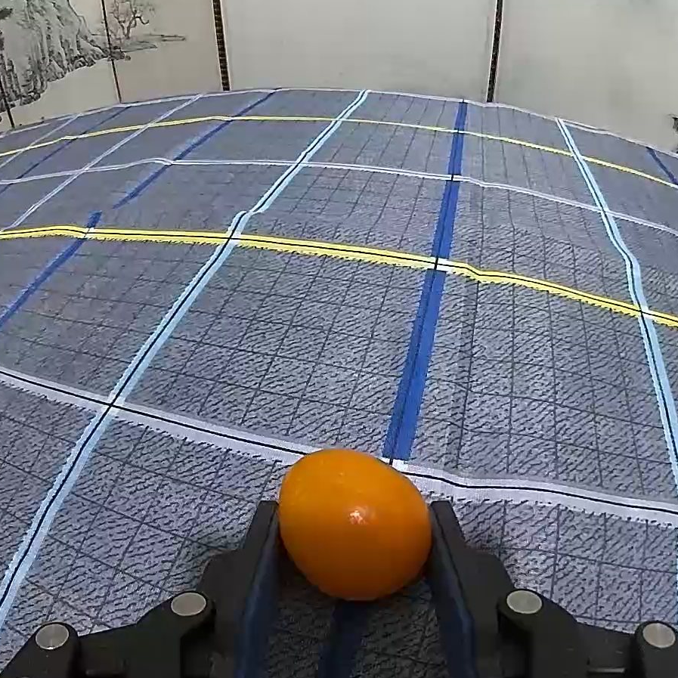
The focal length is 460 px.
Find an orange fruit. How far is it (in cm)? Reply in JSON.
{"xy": [355, 523], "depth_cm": 9.6}
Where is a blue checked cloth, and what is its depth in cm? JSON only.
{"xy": [431, 338], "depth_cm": 17.4}
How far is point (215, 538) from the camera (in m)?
0.12
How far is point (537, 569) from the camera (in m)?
0.12
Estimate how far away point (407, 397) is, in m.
0.16
